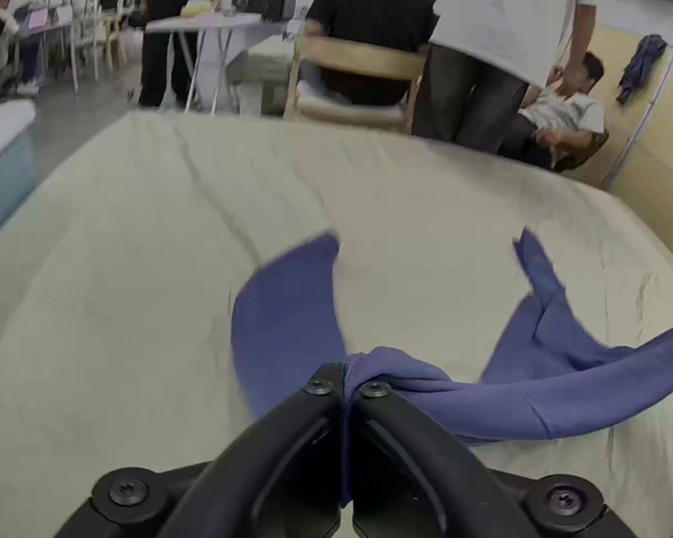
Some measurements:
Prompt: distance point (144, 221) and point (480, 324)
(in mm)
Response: 554 mm

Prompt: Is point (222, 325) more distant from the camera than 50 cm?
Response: No

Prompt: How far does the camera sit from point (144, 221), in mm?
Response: 455 mm

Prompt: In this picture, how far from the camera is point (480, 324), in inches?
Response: 17.0 in

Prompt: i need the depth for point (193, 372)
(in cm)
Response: 32.0 cm

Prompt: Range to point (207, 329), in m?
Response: 0.360 m

